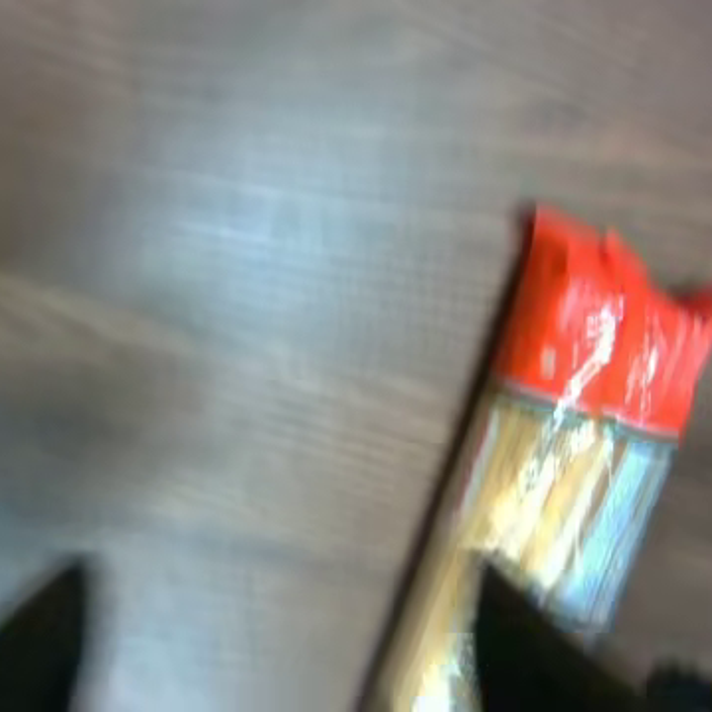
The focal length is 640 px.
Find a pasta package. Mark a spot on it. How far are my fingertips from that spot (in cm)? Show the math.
Where the fingertips would meet: at (264, 585), depth ≈ 9.5 cm
Pasta package: at (580, 416), depth ≈ 23.2 cm
Ahead = object depth - fingertip depth = 23.2 - 9.5 = 13.7 cm
Right of the fingertips ≈ 11.3 cm
Down from the fingertips ≈ -1.3 cm
Distance = √(ahead² + right² + down²) = √(13.7² + 11.3² + (-1.3)²) = 17.8 cm
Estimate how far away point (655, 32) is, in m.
0.25
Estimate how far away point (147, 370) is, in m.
0.22
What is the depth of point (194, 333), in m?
0.23
